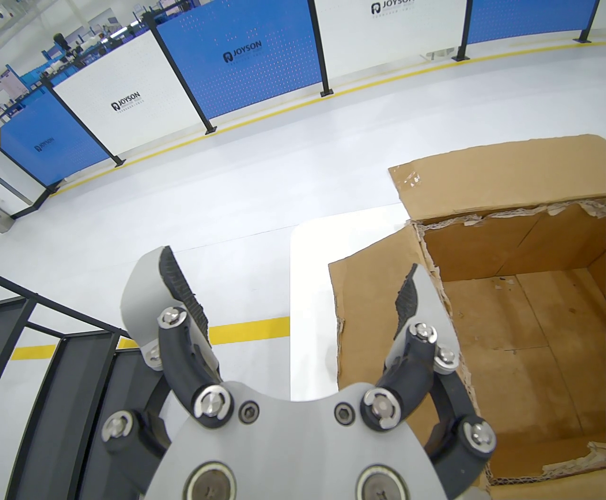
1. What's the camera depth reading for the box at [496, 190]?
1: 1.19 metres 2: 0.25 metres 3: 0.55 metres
2
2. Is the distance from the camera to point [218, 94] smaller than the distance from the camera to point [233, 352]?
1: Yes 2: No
2
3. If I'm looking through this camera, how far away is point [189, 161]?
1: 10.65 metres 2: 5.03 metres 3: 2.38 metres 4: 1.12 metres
3
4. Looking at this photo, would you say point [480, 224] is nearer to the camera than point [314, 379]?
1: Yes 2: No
1
